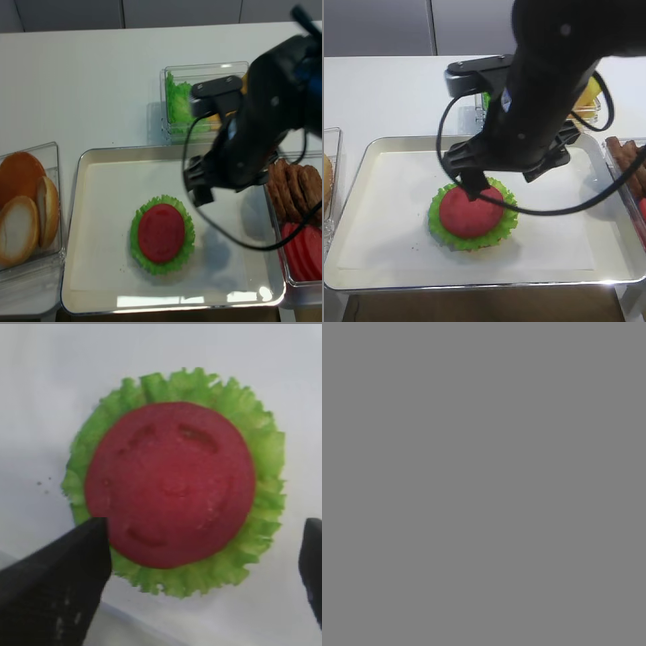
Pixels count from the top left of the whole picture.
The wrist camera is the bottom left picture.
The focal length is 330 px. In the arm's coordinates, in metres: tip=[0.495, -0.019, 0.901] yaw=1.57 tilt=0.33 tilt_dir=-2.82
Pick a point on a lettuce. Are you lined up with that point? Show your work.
Lettuce: at (263, 444)
Going straight down, the gripper lands at: (213, 522)
Offset right in the picture: about 0.024 m
Offset up in the picture: about 0.037 m
Picture right, in the arm's axes = (cos(yaw), sin(yaw)) = (cos(1.57), sin(1.57)) = (0.001, 1.000)
Picture up, in the arm's axes = (-sin(yaw), cos(yaw)) = (-1.000, 0.001)
Move = offset right * picture right + offset up * picture up = 0.024 * (0.001, 1.000) + 0.037 * (-1.000, 0.001) = (-0.037, 0.024) m
New position = tip + move = (0.495, -0.019) + (-0.037, 0.024) = (0.458, 0.005) m
Distance to move = sqrt((-0.037)^2 + 0.024^2) = 0.044 m
Lined up (within 0.02 m)? 0.044 >= 0.02, so no
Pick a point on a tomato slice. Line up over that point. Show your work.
Tomato slice: at (169, 481)
Going straight down, the gripper lands at: (213, 522)
Offset right in the picture: about -0.021 m
Offset up in the picture: about 0.019 m
Picture right, in the arm's axes = (cos(yaw), sin(yaw)) = (cos(1.57), sin(1.57)) = (0.001, 1.000)
Picture up, in the arm's axes = (-sin(yaw), cos(yaw)) = (-1.000, 0.001)
Move = offset right * picture right + offset up * picture up = -0.021 * (0.001, 1.000) + 0.019 * (-1.000, 0.001) = (-0.019, -0.021) m
New position = tip + move = (0.495, -0.019) + (-0.019, -0.021) = (0.476, -0.040) m
Distance to move = sqrt((-0.019)^2 + (-0.021)^2) = 0.028 m
Lined up before moving (within 0.02 m)? 0.028 >= 0.02, so no
